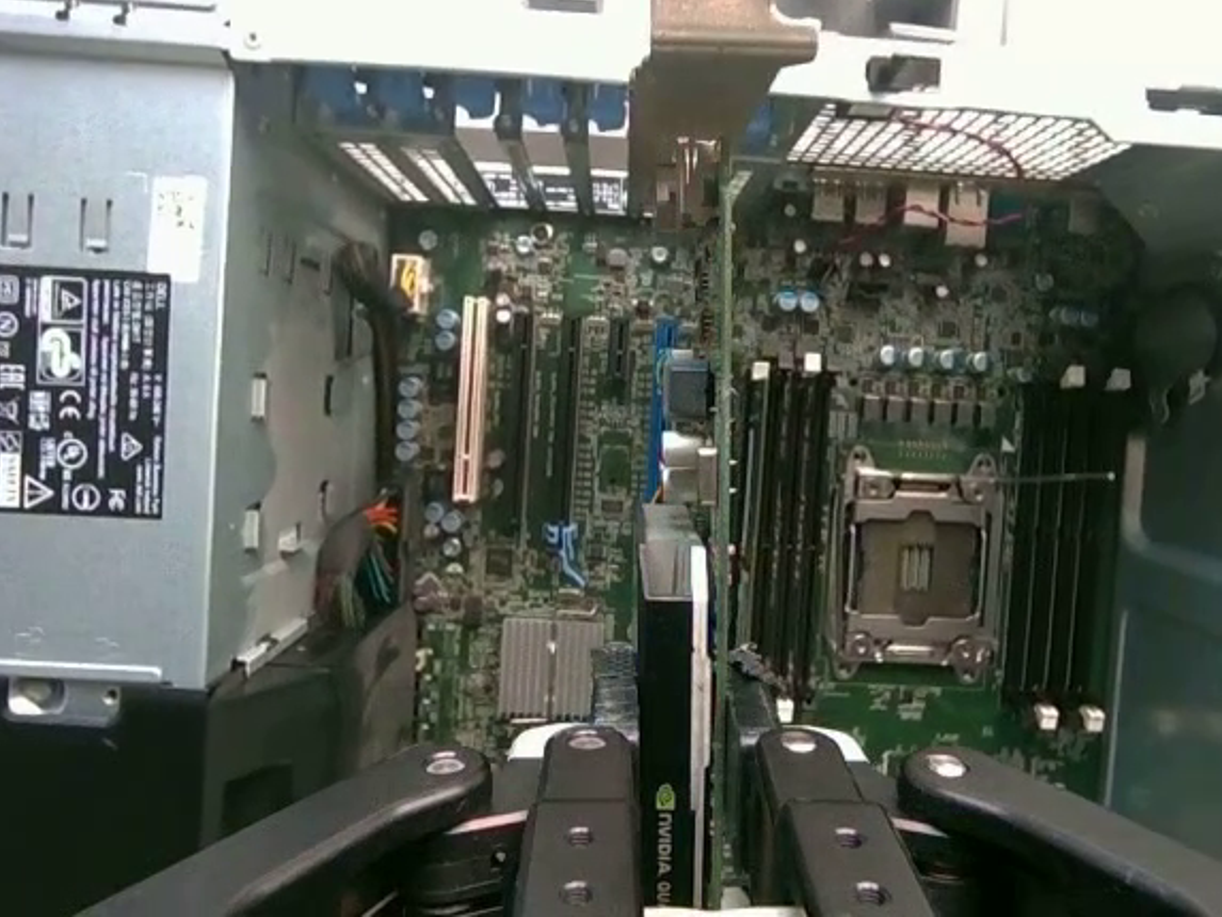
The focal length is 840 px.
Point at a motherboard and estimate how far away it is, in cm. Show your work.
Pixel: (926, 374)
Opposite edges: (397, 448), (1116, 495)
Span in the image = sqrt((1116 - 397)^2 + (495 - 448)^2) = 721 px
True span ≈ 31.7 cm
Depth = focal length * true span / span in the image = 840 * 31.7 / 721 = 36.9 cm
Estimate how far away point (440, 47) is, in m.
0.212
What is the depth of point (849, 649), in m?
0.366
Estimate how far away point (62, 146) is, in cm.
21.5
